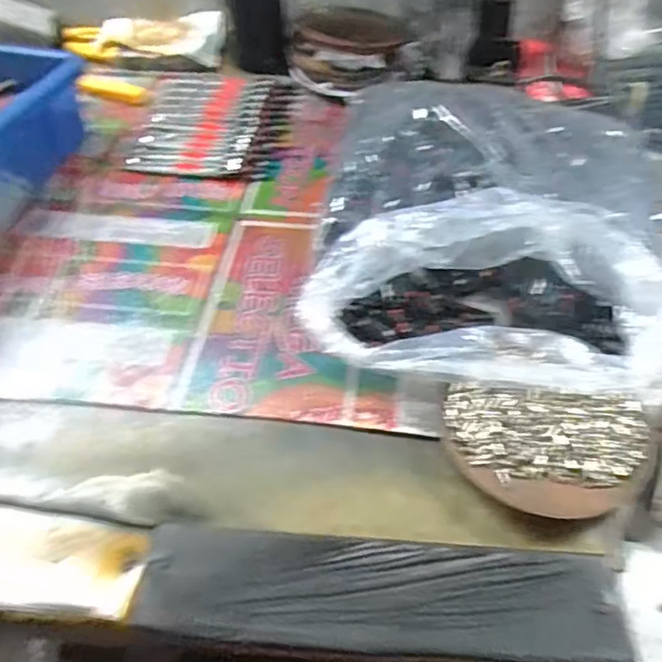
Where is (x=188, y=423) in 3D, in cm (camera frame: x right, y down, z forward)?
(-8.4, 5.4, 34.9)

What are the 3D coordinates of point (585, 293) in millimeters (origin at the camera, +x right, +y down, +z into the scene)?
(162, -24, 370)

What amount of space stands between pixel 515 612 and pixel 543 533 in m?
0.044

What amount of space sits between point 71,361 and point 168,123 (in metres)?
0.282

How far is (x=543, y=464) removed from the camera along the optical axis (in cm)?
31.6

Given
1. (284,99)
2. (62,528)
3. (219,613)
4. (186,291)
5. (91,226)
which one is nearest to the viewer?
(219,613)

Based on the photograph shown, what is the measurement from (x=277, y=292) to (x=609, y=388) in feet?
0.737

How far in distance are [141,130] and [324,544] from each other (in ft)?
1.394

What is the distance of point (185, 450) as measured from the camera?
0.335 metres

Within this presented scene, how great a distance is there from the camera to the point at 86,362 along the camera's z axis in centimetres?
37.4

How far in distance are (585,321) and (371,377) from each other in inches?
5.44

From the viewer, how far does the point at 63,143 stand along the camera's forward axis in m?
0.515

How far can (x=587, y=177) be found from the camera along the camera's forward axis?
0.426 m

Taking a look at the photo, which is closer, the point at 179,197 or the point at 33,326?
the point at 33,326

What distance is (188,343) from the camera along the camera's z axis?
391 mm

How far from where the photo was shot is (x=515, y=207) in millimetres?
358

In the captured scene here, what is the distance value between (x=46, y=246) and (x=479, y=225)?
319 mm

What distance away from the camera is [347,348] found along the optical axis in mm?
354

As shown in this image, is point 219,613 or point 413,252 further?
point 413,252

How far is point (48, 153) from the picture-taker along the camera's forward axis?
0.496 meters

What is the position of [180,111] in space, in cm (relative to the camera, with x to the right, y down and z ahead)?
(-14.5, -21.2, 56.8)

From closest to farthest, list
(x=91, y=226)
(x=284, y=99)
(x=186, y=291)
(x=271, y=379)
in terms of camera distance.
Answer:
1. (x=271, y=379)
2. (x=186, y=291)
3. (x=91, y=226)
4. (x=284, y=99)

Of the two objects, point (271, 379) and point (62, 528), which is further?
point (271, 379)
